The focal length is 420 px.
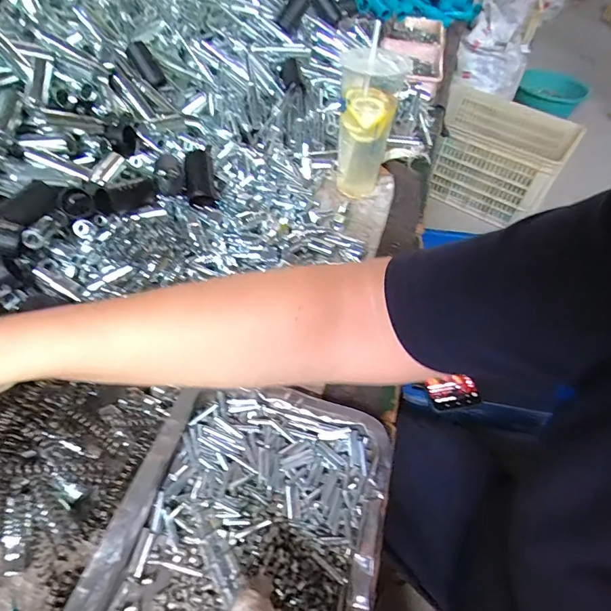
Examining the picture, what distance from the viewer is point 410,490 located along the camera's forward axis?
19.22 inches

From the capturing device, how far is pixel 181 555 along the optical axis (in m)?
0.298

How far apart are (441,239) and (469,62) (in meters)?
1.633

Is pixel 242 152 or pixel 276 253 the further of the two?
pixel 242 152

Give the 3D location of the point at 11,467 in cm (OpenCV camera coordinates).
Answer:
(-21.5, 11.8, 30.7)

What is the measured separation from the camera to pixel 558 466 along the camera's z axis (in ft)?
0.851

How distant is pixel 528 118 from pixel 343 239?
218.8 cm

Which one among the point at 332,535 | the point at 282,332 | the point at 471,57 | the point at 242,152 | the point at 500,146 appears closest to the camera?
the point at 282,332

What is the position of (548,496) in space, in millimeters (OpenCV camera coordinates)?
(152, 120, 263)

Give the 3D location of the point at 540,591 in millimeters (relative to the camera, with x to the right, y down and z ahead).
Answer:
(140, 170, 249)

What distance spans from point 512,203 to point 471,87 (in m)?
0.860

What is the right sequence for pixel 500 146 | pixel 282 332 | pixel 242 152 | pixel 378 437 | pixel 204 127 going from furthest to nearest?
1. pixel 500 146
2. pixel 204 127
3. pixel 242 152
4. pixel 378 437
5. pixel 282 332

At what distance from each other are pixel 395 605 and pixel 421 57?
1325mm

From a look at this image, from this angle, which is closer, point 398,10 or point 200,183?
point 200,183

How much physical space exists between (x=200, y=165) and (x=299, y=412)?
1.036ft

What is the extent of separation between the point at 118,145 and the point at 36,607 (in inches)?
19.66

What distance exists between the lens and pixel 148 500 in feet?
1.007

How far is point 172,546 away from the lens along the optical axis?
0.986ft

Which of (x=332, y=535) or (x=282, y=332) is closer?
(x=282, y=332)

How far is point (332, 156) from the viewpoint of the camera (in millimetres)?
687

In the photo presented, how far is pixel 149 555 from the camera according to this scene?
0.299 m

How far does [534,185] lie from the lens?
1.626 meters

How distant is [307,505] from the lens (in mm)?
322
